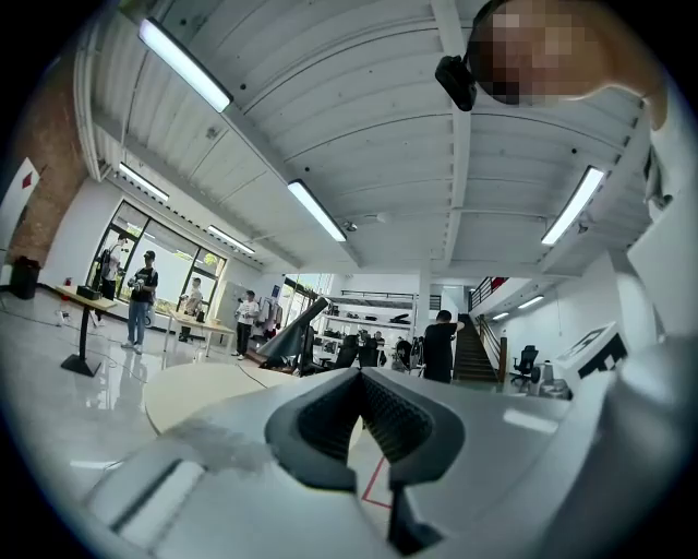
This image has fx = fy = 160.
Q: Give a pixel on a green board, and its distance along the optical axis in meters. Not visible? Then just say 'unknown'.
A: unknown
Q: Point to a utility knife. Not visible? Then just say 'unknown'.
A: unknown
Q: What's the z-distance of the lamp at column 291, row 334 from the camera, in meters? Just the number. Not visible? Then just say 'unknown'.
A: 0.52
